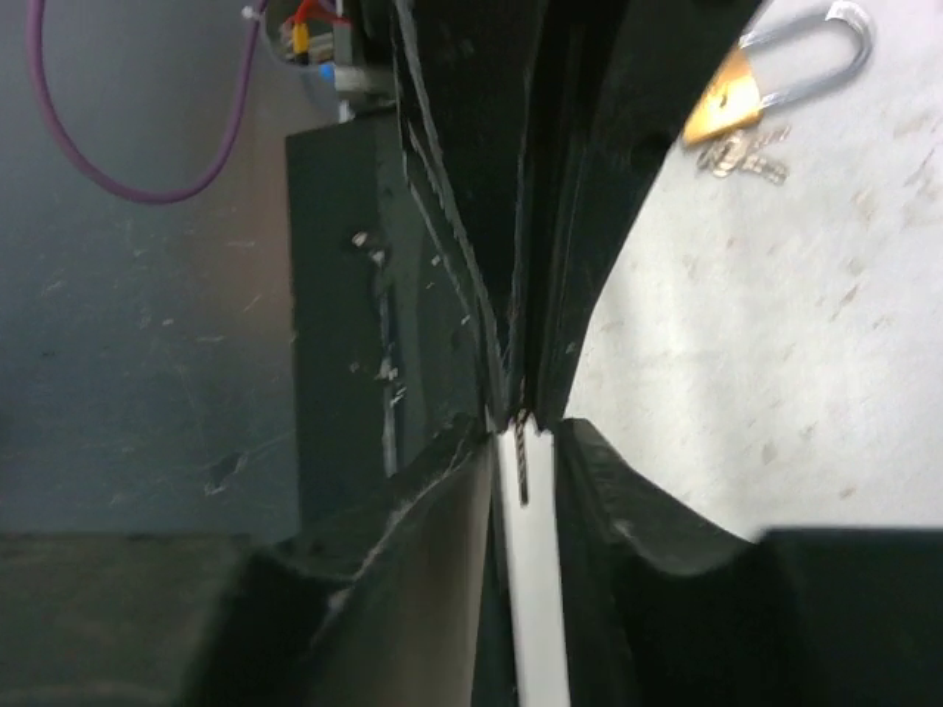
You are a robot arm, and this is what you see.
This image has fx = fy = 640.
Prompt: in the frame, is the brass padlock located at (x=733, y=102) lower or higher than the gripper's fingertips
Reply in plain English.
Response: In the frame, the brass padlock located at (x=733, y=102) appears higher than the gripper's fingertips.

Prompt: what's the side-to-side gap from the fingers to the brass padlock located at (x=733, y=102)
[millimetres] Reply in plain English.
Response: The lateral shift required before the jaws line up with the brass padlock located at (x=733, y=102) is 121 mm right.

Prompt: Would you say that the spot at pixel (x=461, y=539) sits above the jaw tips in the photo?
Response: No.

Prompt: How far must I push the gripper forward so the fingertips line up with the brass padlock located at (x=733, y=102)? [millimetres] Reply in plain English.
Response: Along where the gripper points, the separation between its tips and the brass padlock located at (x=733, y=102) is 267 mm.

